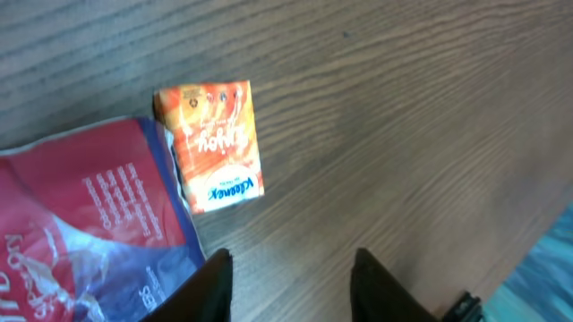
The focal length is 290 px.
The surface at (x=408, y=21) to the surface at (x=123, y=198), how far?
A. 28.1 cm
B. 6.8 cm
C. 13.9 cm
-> A. 28.1 cm
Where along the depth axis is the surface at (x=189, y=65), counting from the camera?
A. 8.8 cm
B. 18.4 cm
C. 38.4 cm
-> B. 18.4 cm
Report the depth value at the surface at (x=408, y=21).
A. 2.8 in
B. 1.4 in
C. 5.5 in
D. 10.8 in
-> D. 10.8 in
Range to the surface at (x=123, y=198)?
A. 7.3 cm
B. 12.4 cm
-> B. 12.4 cm
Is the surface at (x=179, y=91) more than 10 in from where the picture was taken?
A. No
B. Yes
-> A. No
